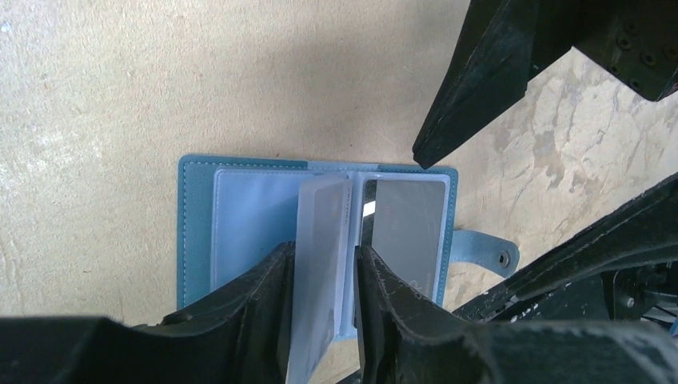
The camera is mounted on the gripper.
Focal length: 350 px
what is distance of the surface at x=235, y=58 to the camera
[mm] 154 mm
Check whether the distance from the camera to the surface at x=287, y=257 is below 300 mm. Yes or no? Yes
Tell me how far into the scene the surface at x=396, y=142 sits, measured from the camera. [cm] 19.8 cm
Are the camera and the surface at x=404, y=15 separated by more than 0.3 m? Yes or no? No
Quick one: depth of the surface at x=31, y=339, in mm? 31 mm
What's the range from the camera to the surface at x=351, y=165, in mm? 184 mm
